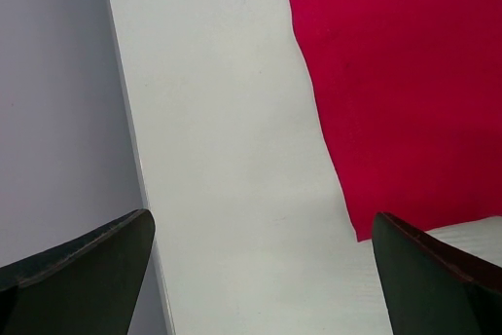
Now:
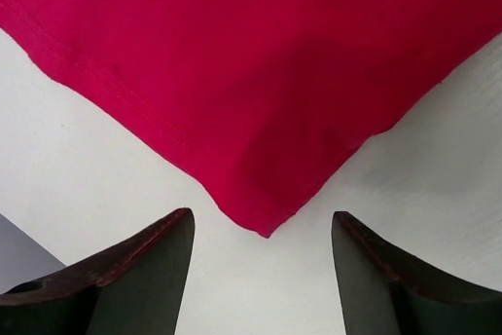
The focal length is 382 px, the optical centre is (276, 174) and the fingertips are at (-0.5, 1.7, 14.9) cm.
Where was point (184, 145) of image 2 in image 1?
[353, 143]
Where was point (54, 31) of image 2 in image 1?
[327, 17]
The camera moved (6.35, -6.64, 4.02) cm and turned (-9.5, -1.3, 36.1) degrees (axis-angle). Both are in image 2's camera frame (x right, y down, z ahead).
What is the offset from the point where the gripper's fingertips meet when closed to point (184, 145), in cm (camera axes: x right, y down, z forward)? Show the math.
Same point in image 1: (353, 143)
Lens distortion: small
Without the rotation = (353, 143) rotated by (9.5, 1.3, -36.1) degrees = (310, 37)
Parallax in x = 310 - 184 = 126 px
Pixels from centre = 310 - 276 = 34 px
Depth = (focal length · move right - pixels from centre · move ahead) / parallax = (382 · 6.35 - 34 · 4.02) / 126 = (2425.7 - 136.68) / 126 = 2289.02 / 126 = 18.2 cm
Right of the camera = (x - centre x) · depth / focal length = (184 - 276) · 18.2 / 382 = -4.4 cm
Down from the camera = (y - centre y) · depth / focal length = (145 - 174) · 18.2 / 382 = -1.4 cm
Offset = (right, down, depth) - fingertips = (-4.4, -1.4, 18.2) - (-0.5, 1.7, 14.9) = (-3.9, -3.1, 3.3) cm
Would closing now pinch that exact spot? no
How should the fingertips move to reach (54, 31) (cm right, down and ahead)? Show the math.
Same point in image 1: (327, 17)
Lens distortion: small
Without the rotation = (327, 17) rotated by (9.5, 1.3, -36.1) degrees = (208, -62)
Parallax in x = 208 - 54 = 154 px
Pixels from centre = 208 - 276 = -68 px
Depth = (focal length · move right - pixels from centre · move ahead) / parallax = (382 · 6.35 - (-68) · 4.02) / 154 = (2425.7 - (-273.36)) / 154 = 2699.06 / 154 = 17.5 cm
Right of the camera ≈ -10.3 cm
Down from the camera ≈ -6.7 cm
Offset = (right, down, depth) - fingertips = (-10.3, -6.7, 17.5) - (-0.5, 1.7, 14.9) = (-9.8, -8.4, 2.6) cm
Would closing now pinch that exact spot? no
